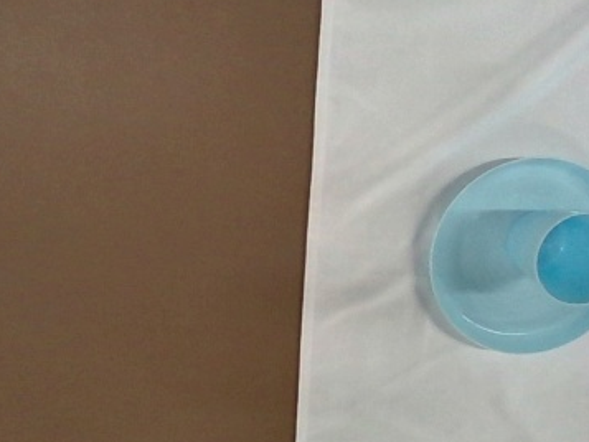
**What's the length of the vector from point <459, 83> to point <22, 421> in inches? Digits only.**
21

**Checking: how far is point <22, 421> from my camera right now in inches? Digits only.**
24

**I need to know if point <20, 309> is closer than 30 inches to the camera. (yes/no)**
Yes.

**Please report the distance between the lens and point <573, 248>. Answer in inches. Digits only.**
23

